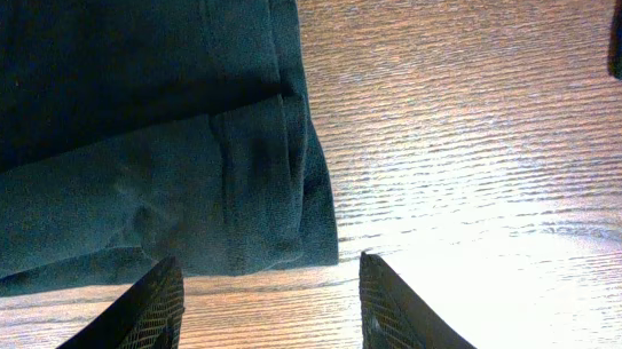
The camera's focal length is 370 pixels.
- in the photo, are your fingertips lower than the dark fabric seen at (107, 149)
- yes
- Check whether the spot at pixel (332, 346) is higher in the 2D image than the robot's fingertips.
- no
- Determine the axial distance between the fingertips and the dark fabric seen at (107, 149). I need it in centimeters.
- 4.9 centimetres
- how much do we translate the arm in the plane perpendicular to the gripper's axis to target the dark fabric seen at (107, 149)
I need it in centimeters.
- left: 5.5 centimetres; up: 1.3 centimetres
